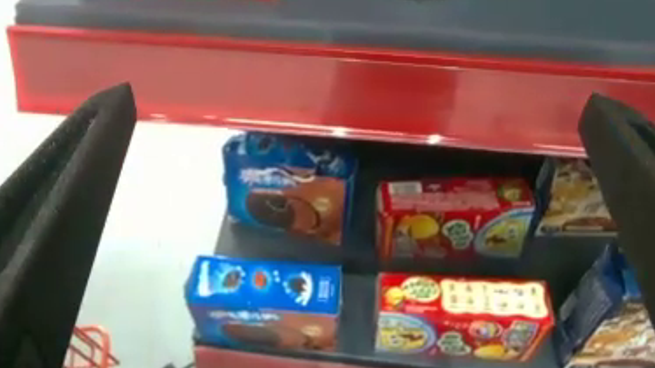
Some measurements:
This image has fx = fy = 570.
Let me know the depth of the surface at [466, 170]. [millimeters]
571 millimeters

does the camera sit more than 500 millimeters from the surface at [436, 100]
no

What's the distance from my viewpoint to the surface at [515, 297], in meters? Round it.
0.48 meters

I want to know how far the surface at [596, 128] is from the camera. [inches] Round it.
5 inches

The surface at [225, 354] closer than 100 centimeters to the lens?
yes

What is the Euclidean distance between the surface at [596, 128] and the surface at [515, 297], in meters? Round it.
0.39 meters

